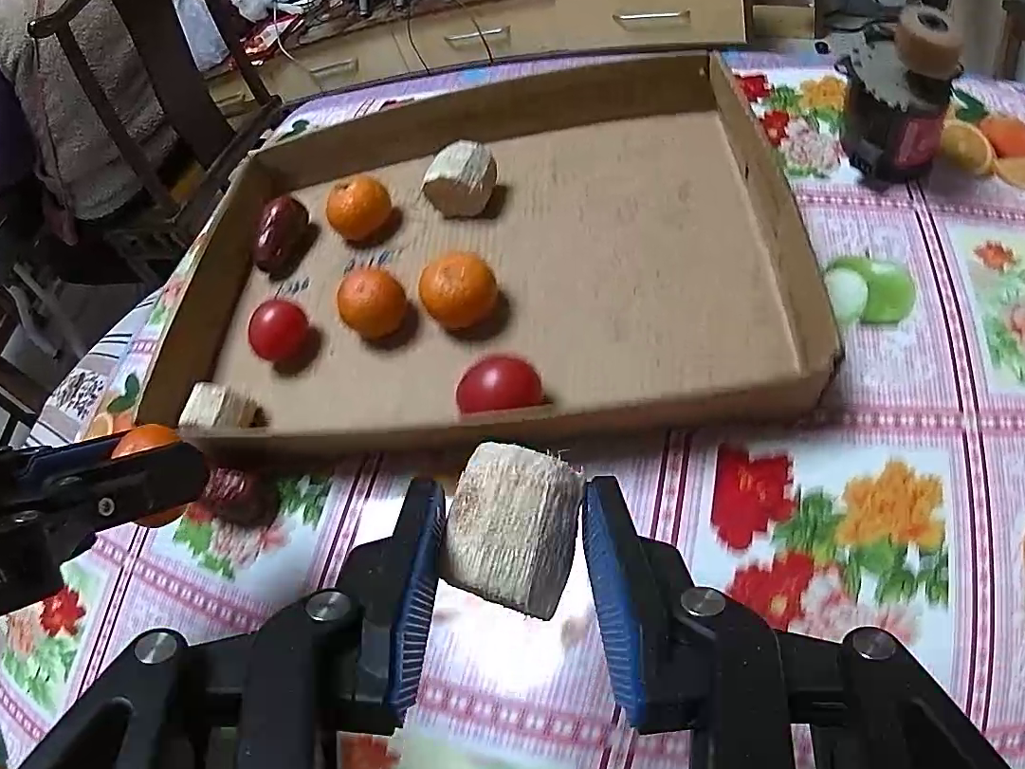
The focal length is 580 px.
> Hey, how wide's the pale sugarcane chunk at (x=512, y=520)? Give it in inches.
Approximately 1.0 inches.
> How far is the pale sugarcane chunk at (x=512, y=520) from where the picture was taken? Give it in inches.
I'd estimate 4.2 inches.
